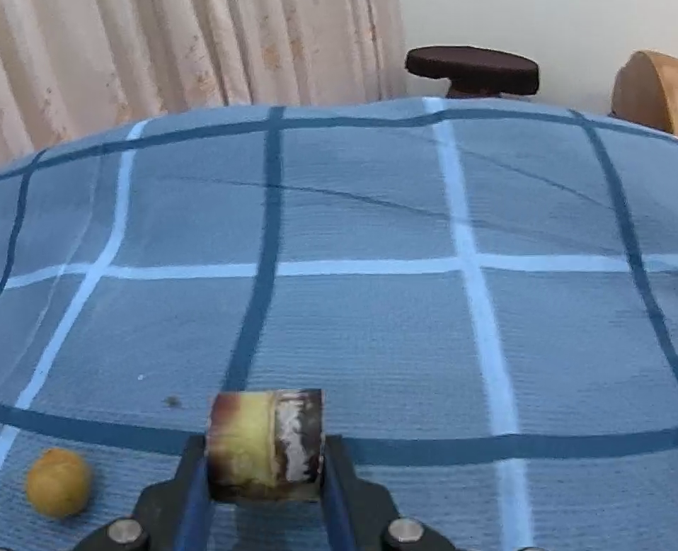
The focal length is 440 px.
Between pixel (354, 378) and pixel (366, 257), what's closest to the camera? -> Pixel (354, 378).
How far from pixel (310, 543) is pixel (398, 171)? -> 197 mm.
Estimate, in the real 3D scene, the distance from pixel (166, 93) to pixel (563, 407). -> 1349 mm.
